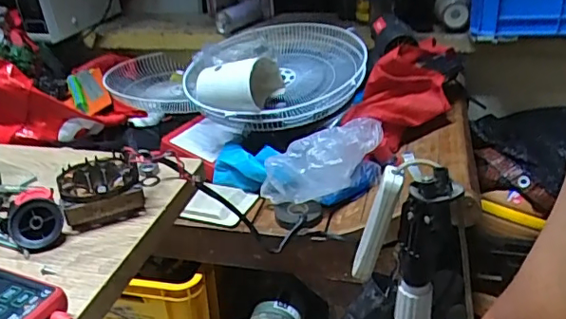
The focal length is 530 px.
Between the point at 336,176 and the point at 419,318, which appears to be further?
the point at 336,176

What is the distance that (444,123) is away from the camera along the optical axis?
118.0 centimetres

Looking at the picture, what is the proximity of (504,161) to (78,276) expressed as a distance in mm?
1009

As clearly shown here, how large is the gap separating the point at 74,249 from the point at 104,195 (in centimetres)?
5.3

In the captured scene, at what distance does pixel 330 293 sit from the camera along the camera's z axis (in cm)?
106.1

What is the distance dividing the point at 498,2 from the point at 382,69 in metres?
0.331

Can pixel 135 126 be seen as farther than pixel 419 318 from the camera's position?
Yes

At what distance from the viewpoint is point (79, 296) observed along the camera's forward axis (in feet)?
1.337

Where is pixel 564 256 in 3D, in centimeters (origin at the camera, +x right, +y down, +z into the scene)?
(17.2, 5.9, 32.4)

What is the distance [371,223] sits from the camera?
0.626 m

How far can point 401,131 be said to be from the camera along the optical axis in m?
1.167

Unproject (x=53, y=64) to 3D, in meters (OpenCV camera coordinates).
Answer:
(-0.660, -0.275, 1.529)

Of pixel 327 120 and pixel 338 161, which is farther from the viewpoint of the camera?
pixel 327 120

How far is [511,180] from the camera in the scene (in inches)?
46.04

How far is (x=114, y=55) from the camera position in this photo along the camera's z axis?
5.400 ft

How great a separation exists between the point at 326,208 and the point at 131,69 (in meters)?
0.874

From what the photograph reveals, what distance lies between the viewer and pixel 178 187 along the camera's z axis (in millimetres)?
537

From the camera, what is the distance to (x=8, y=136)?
3.965 ft

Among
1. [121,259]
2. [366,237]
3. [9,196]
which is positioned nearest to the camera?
[121,259]

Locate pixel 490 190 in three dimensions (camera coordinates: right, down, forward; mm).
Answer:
(454, 67, 1162)

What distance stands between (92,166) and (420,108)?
83.0 centimetres

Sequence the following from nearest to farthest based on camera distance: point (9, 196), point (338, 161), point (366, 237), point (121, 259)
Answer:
point (121, 259) < point (9, 196) < point (366, 237) < point (338, 161)

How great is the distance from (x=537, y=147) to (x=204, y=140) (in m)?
0.767
